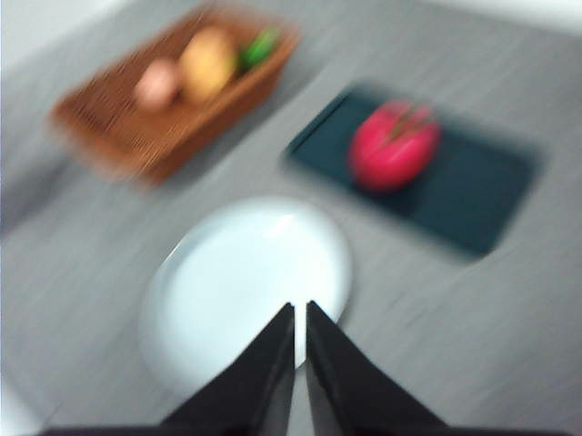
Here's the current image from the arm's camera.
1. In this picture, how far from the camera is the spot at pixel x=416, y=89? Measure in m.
0.57 metres
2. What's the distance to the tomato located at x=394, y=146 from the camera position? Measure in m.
0.42 metres
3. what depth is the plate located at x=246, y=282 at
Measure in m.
0.41 metres
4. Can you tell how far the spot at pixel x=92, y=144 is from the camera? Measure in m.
0.47 metres
